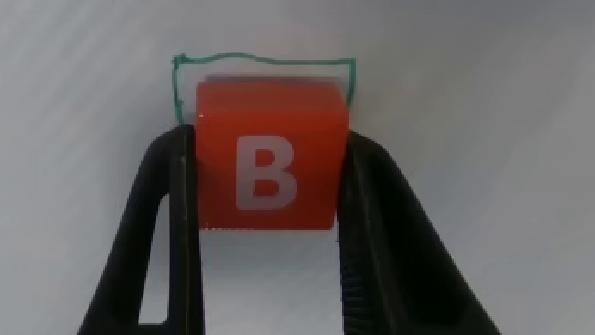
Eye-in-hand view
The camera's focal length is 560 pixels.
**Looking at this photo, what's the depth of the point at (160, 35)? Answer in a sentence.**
The z-distance from the camera to the point at (160, 35) is 0.115 m.

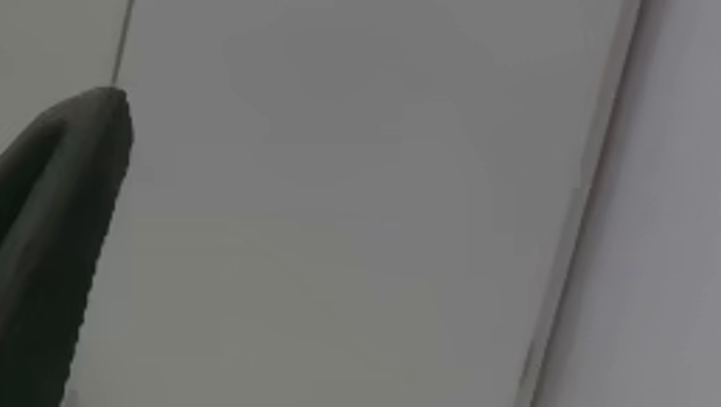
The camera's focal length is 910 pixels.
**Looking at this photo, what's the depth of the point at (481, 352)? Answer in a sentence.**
The z-distance from the camera to the point at (481, 352) is 0.826 m.

